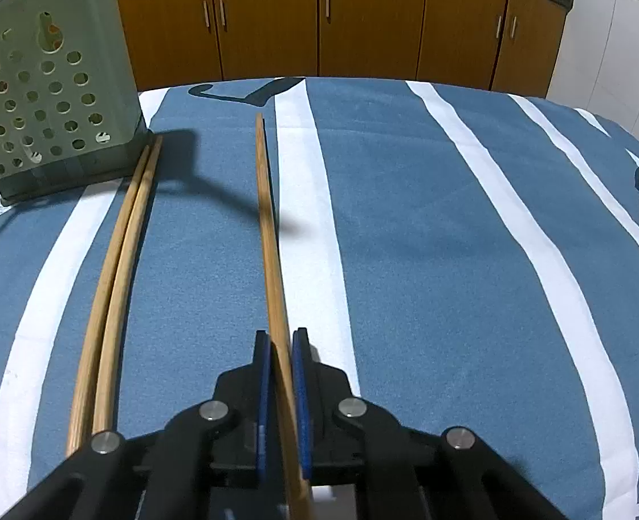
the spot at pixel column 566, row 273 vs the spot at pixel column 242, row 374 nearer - the spot at pixel column 242, row 374
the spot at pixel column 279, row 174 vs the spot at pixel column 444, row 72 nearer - the spot at pixel column 279, row 174
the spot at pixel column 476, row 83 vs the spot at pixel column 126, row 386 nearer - the spot at pixel column 126, row 386
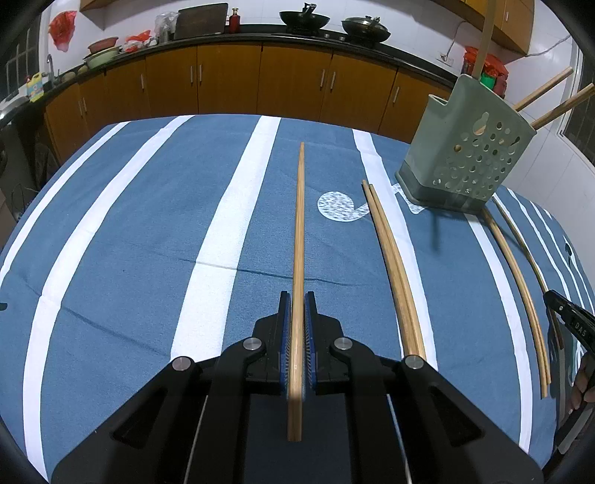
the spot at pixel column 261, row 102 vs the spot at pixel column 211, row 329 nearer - the spot at pixel column 211, row 329
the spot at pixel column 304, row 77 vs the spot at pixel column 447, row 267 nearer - the spot at pixel column 447, row 267
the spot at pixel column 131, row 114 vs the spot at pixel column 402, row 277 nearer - the spot at pixel column 402, row 277
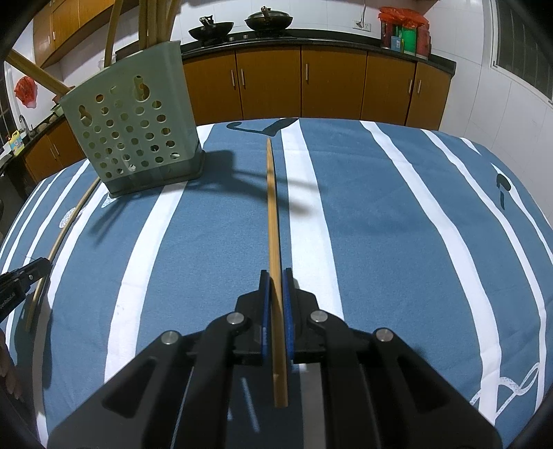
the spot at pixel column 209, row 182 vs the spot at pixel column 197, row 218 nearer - the spot at pixel column 197, row 218
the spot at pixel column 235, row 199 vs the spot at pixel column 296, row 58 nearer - the spot at pixel column 235, row 199
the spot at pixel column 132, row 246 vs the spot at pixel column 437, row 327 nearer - the spot at pixel column 437, row 327
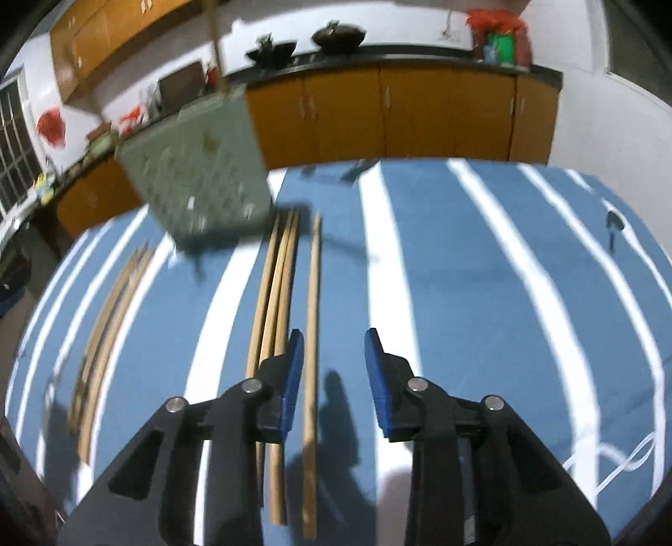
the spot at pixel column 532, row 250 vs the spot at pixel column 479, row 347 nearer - the spot at pixel column 479, row 347
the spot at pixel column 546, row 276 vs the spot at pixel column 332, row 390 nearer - the spot at pixel column 332, row 390
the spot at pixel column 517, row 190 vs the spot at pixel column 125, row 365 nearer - the spot at pixel column 125, row 365
